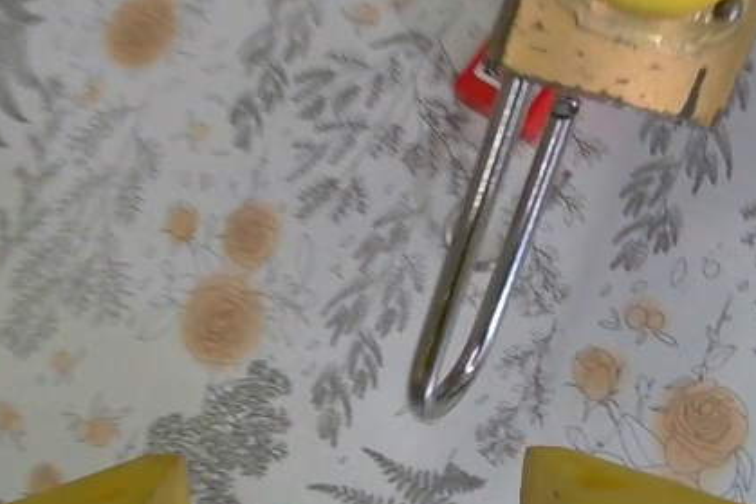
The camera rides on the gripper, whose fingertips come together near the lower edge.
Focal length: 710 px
**Give me the range from the camera to the red tag.
1: 29.0 cm
2: 13.4 cm**
1

**Sideways adjustment for the red tag?
1: right: 5.5 cm
2: left: 5.5 cm**
1

